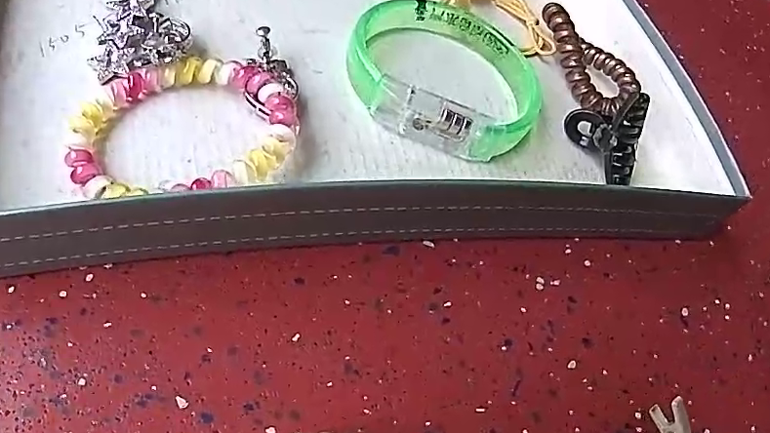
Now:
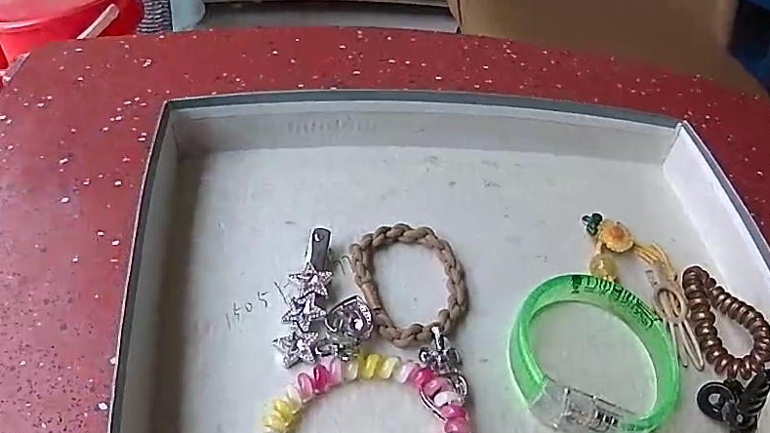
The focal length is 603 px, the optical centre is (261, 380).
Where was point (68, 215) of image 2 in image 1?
out of view
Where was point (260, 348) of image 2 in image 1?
[73, 70]
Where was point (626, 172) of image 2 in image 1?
out of view
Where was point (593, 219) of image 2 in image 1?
out of view
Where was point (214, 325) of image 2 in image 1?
[27, 57]
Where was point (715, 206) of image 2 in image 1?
out of view
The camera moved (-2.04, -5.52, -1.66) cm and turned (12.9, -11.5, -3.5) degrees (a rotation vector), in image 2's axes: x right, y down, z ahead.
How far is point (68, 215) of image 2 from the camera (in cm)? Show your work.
Same point in image 1: out of view, so can't triangulate
Depth by eye ~ 28.7 cm
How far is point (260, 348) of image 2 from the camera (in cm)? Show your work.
Same point in image 1: (73, 70)
Lens distortion: too large to triangulate
Depth by eye ~ 23.4 cm
